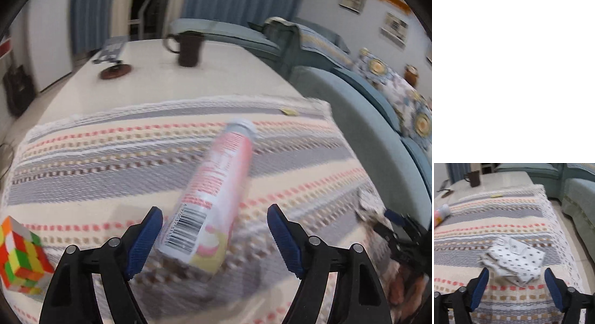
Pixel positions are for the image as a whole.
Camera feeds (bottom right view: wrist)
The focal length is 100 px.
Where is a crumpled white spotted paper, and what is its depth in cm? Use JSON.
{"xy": [516, 260], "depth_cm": 13.9}
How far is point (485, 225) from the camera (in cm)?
20.9
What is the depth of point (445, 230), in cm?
20.9
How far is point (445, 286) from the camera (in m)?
0.121
